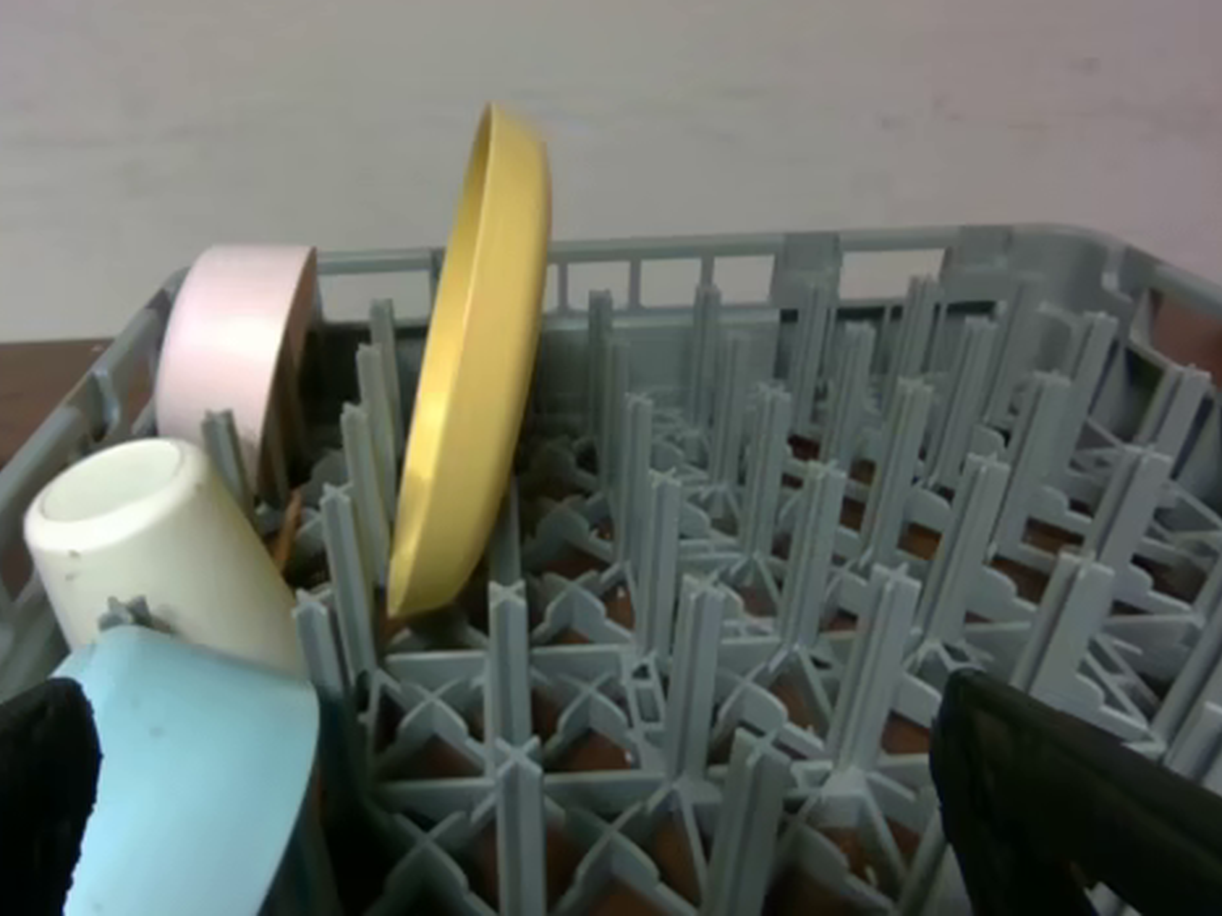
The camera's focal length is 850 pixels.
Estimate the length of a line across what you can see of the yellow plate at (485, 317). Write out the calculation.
Physical size ≈ 14.9 cm
Opposite edges: (431, 608), (523, 124)
Apparent size = √((523 - 431)² + (608 - 124)²) = 493 px
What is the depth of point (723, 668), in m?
0.292
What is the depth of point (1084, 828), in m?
0.072
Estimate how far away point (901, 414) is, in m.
0.325
